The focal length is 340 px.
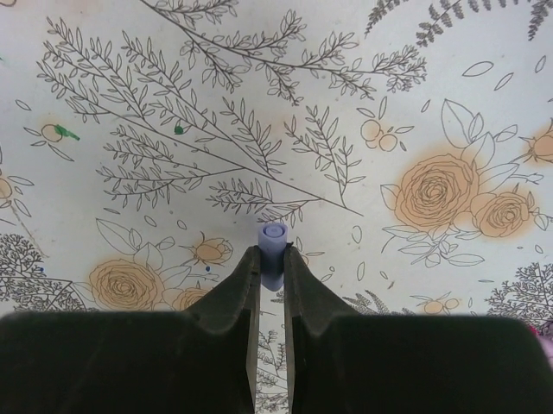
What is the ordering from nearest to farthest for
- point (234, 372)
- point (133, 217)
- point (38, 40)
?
point (234, 372), point (38, 40), point (133, 217)

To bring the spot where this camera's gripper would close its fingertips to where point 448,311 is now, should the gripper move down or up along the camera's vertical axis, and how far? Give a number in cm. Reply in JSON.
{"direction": "down", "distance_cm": 4.2}

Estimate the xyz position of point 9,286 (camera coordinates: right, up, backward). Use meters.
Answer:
(-0.147, -0.042, -0.185)

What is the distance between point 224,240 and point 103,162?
0.07 m

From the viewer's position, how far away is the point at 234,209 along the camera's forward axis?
16.7cm

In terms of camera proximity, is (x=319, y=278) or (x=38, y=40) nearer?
(x=38, y=40)

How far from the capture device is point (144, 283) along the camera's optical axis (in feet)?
0.61

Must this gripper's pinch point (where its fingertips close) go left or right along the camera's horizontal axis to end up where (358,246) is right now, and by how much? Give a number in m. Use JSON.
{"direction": "right", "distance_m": 0.044}

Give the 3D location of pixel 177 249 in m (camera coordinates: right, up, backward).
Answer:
(-0.052, -0.020, -0.177)

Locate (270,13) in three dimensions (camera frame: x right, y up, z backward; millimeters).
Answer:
(-3, 76, -129)

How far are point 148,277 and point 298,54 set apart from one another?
136mm

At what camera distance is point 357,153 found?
0.16m

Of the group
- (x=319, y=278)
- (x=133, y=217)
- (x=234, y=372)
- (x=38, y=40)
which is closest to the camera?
(x=234, y=372)

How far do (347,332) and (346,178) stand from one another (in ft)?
0.43

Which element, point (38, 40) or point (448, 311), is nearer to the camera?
point (38, 40)

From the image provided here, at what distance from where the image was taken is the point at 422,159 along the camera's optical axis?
0.519 feet

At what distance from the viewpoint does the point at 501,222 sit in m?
0.18

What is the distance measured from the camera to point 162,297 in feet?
0.63

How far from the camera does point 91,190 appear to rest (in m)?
0.16

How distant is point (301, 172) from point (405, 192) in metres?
0.05

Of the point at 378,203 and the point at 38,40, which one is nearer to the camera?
the point at 38,40

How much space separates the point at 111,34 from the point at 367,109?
0.354 feet

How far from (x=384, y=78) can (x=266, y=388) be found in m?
0.21

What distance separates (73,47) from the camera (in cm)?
13.2

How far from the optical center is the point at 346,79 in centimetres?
14.1

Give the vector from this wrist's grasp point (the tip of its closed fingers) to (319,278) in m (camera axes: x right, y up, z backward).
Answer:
(0.025, -0.018, -0.040)

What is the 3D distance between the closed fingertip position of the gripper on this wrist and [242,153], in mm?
47
